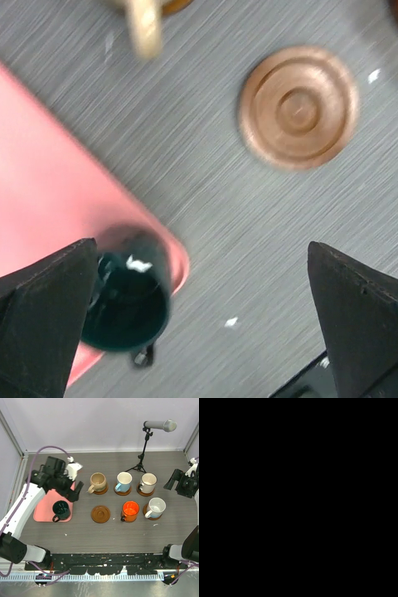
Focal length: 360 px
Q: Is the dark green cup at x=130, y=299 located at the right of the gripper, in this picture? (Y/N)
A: N
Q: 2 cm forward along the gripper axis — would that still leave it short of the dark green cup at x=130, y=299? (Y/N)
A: Y
